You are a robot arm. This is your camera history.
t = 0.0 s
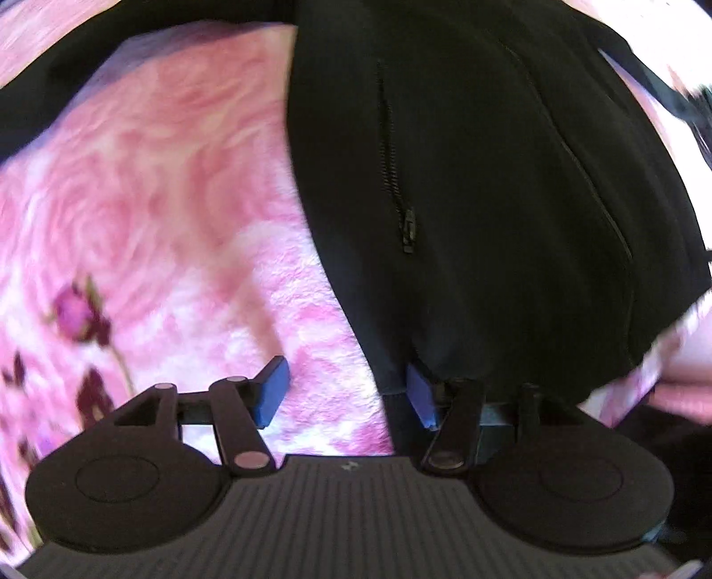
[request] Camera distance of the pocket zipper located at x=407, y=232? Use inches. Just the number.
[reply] 6.4
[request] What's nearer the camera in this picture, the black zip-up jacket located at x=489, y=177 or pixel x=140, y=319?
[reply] pixel x=140, y=319
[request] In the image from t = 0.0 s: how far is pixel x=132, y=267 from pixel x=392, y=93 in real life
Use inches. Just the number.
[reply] 6.8
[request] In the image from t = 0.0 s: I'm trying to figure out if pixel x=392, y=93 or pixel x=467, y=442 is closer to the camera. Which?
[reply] pixel x=467, y=442
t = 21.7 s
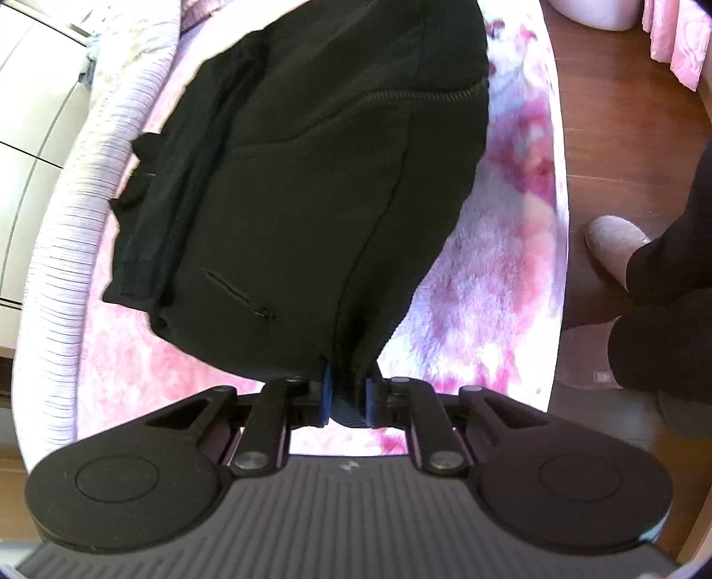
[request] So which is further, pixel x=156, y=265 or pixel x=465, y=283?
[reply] pixel x=156, y=265
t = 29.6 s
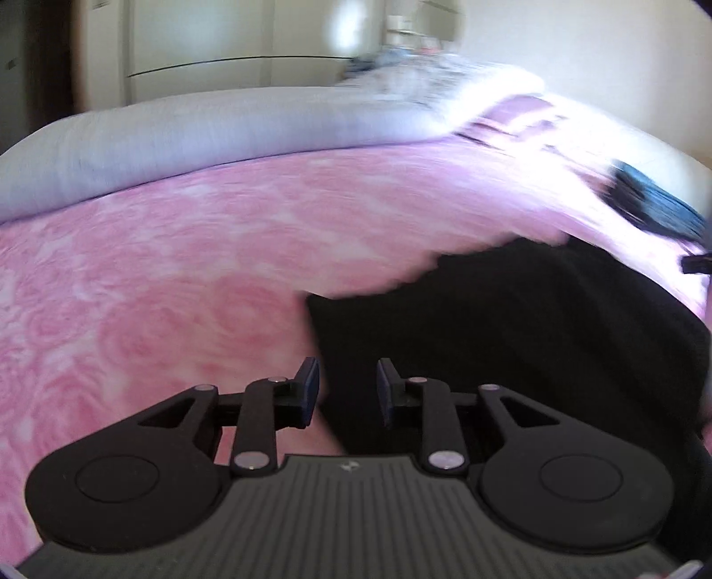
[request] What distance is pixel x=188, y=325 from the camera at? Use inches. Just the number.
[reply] 9.4
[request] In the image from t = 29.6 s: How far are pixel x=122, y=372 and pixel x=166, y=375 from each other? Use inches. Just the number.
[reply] 1.5
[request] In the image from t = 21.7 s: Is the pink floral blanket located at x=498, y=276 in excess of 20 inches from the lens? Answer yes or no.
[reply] No.
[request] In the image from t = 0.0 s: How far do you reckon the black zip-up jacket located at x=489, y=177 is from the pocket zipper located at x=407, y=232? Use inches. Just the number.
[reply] 2.4
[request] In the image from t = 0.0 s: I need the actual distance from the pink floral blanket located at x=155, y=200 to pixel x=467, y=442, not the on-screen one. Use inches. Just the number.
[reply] 7.2
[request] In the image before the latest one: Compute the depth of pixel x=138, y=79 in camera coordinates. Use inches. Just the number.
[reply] 23.8
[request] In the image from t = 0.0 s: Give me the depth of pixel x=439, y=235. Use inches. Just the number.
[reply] 6.5
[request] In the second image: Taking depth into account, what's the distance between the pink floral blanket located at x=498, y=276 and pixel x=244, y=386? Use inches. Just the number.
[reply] 8.5
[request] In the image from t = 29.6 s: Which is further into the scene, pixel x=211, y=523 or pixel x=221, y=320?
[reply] pixel x=221, y=320
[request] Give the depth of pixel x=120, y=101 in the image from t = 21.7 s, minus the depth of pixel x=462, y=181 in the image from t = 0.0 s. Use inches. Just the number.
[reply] 16.8
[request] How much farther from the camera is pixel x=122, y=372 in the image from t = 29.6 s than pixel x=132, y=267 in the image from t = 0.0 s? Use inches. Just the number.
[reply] 1.9
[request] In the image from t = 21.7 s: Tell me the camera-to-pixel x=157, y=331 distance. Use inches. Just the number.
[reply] 13.9
